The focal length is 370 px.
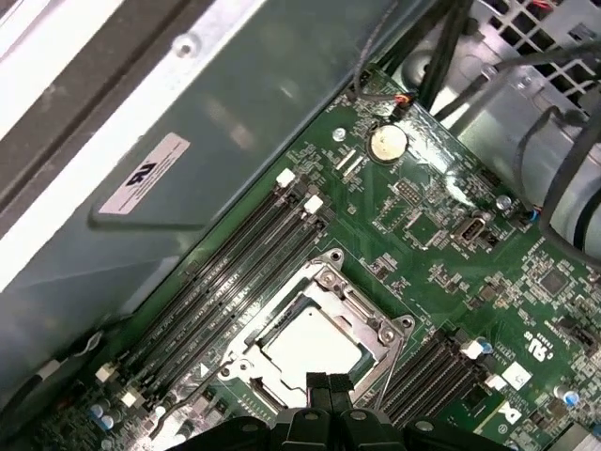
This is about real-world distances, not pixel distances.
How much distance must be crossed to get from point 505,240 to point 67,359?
0.245 metres

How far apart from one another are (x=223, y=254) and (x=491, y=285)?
15.4 cm

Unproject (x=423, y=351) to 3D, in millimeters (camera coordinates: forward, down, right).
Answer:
(209, 68, 70)

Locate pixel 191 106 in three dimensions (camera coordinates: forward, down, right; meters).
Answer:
(0.097, -0.033, -0.028)

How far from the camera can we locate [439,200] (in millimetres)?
212

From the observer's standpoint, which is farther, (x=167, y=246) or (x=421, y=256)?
(x=421, y=256)

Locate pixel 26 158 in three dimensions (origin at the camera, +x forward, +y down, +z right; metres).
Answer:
(0.067, -0.013, -0.049)

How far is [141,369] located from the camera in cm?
21.6

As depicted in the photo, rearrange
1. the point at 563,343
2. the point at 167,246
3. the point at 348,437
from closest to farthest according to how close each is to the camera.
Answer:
the point at 348,437 < the point at 167,246 < the point at 563,343

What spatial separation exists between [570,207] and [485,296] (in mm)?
79

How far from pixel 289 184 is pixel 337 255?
0.161 feet

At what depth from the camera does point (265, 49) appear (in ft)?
0.347

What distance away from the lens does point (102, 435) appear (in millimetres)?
222

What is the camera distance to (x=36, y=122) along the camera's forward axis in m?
0.067

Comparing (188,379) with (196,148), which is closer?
(196,148)

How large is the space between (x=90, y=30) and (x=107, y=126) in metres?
0.017

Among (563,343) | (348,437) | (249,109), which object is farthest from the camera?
(563,343)

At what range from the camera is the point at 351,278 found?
0.704 feet

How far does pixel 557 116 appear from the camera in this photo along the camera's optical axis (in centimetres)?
22.0

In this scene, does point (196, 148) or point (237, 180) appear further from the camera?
point (237, 180)

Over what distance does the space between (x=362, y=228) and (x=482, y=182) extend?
0.238 ft

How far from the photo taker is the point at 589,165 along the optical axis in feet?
0.723

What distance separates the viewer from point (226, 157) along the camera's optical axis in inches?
5.95
